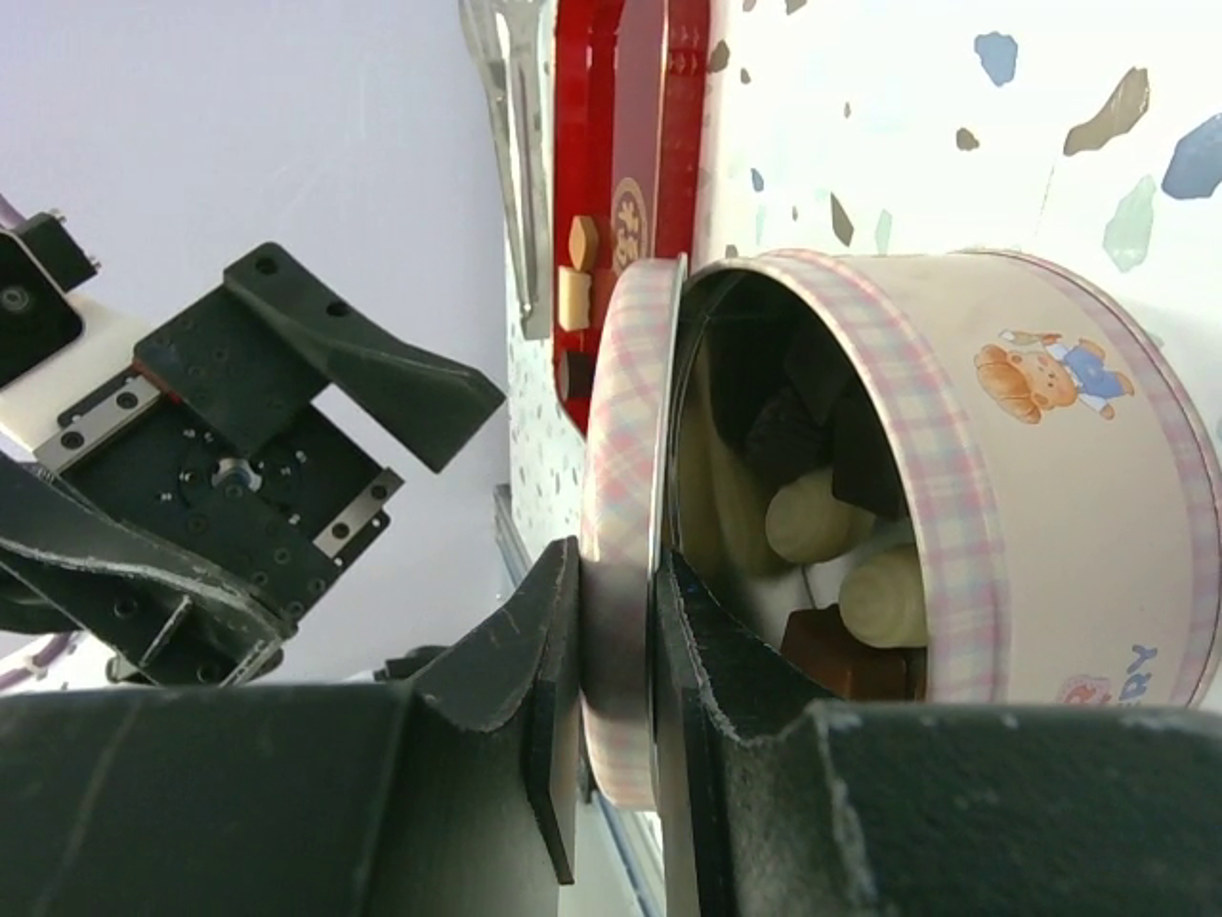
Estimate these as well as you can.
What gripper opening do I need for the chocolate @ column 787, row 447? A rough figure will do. 2 centimetres
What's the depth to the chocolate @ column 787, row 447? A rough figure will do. 20 centimetres
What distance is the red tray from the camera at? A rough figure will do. 38 centimetres
